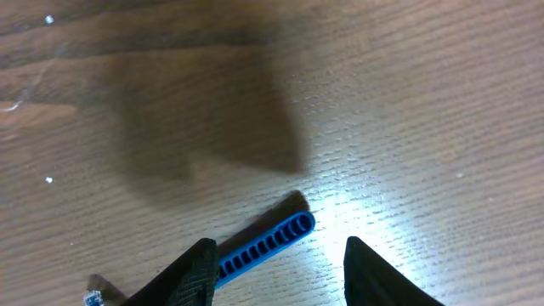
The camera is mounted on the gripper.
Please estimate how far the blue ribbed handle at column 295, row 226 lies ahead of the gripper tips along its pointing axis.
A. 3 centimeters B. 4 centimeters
A.
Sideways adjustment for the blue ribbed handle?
right by 1 centimeter
